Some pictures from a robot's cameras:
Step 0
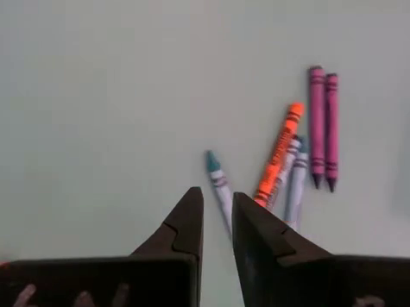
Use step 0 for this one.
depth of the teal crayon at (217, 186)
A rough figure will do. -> Close to 17 centimetres.
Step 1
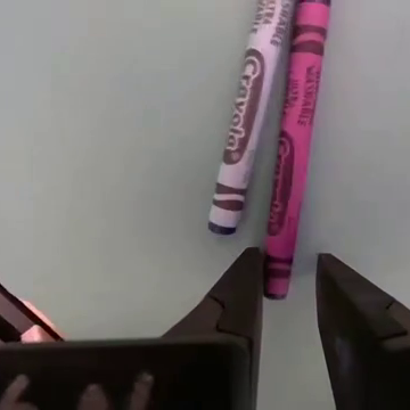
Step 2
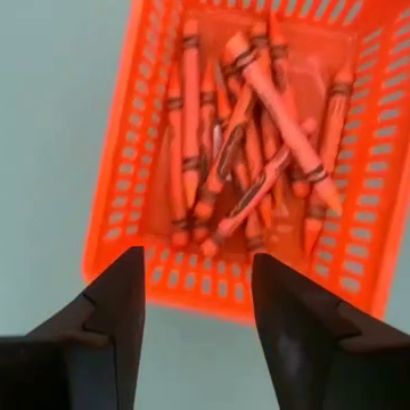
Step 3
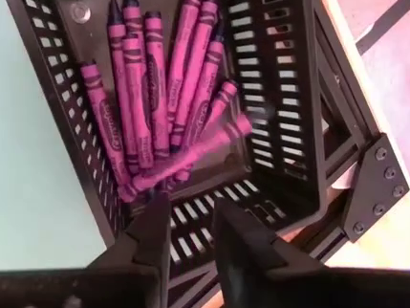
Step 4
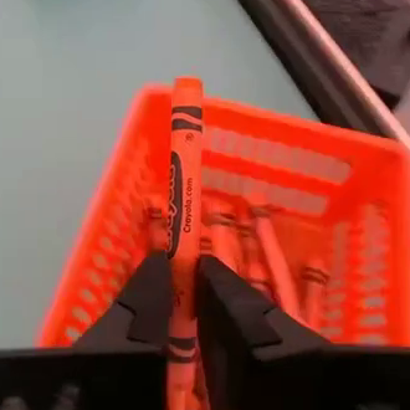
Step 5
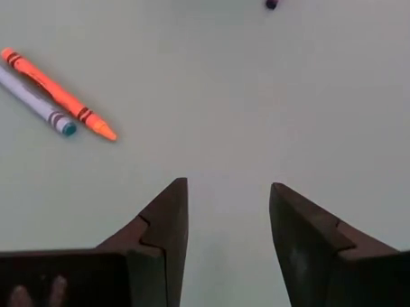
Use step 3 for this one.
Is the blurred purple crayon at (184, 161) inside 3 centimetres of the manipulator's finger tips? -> No
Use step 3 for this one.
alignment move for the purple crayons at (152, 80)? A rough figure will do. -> Slide 2 centimetres to the left and 4 centimetres up.
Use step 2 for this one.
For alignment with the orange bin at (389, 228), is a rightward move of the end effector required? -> Yes
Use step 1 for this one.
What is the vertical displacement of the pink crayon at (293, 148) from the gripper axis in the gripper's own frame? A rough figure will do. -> The pink crayon at (293, 148) is 4 centimetres up.
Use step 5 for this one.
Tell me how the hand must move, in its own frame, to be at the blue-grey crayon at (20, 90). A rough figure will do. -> Should be 12 centimetres to the left, 3 centimetres up and 8 centimetres forward.
